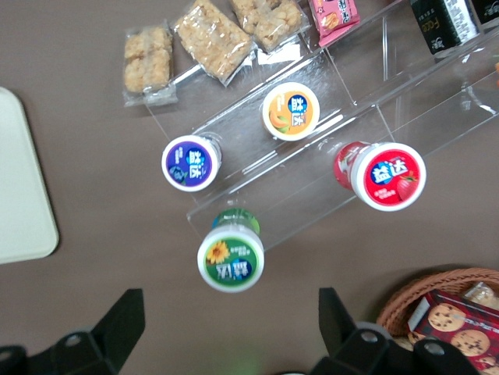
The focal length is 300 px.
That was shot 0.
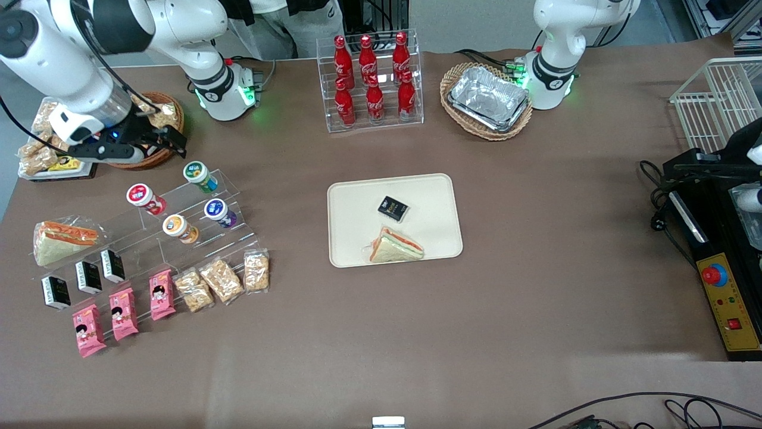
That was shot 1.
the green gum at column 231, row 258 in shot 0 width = 5.3 centimeters
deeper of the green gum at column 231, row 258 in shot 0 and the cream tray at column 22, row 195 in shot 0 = the cream tray
